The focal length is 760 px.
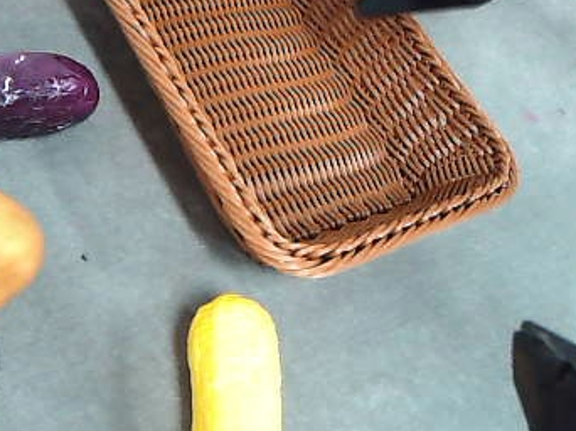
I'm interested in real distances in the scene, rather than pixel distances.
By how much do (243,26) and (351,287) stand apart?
0.197m

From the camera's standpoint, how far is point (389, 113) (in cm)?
50.6

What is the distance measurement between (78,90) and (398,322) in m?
0.222

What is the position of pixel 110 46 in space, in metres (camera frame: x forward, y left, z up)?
(0.468, 0.110, 0.105)

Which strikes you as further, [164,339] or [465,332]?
[465,332]

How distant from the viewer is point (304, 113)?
0.495 metres

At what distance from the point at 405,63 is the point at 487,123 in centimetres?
6.9

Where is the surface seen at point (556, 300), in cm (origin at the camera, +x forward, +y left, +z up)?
(51.0, -17.5, -5.5)

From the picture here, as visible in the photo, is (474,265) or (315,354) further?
(474,265)

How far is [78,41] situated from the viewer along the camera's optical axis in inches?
18.11

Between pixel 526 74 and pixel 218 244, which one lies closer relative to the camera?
pixel 218 244

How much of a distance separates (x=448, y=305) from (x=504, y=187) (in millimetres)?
80

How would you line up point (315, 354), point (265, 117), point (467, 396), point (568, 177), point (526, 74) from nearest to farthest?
point (315, 354)
point (467, 396)
point (265, 117)
point (568, 177)
point (526, 74)

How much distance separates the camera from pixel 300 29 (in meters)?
0.537

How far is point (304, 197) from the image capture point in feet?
1.505

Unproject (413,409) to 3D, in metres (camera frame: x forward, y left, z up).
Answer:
(0.422, -0.068, -0.106)

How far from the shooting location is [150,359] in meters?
0.374

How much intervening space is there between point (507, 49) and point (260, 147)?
28.0 centimetres

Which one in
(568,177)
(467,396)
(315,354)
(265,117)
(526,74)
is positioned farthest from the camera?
(526,74)

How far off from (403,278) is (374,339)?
4.9 cm

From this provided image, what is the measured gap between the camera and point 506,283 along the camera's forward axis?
19.63 inches

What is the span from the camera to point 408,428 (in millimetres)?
414

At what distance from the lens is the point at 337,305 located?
0.437m
